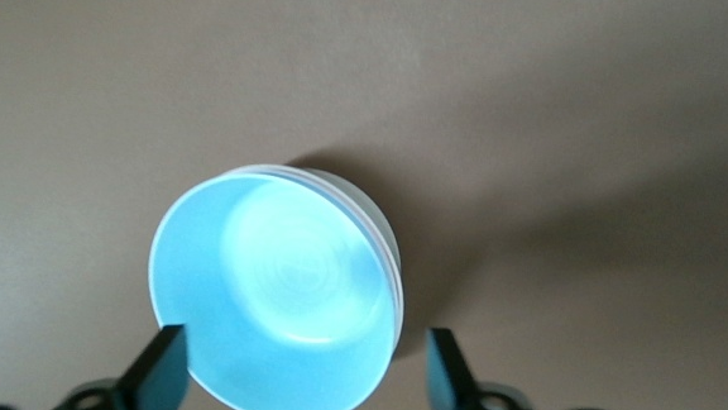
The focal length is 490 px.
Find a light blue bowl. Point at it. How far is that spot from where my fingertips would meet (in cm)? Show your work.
Where the fingertips would meet: pixel (311, 344), depth ≈ 16.4 cm
Light blue bowl: pixel (273, 260), depth ≈ 25.8 cm
Forward = object depth - fingertip depth = 25.8 - 16.4 = 9.4 cm
Right of the fingertips ≈ -2.6 cm
Down from the fingertips ≈ -1.1 cm
Straight-line distance = sqrt(forward^2 + right^2 + down^2) = sqrt(9.4^2 + (-2.6)^2 + (-1.1)^2) = 9.8 cm
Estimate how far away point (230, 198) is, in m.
0.246
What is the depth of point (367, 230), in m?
0.209
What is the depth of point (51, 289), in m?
0.343
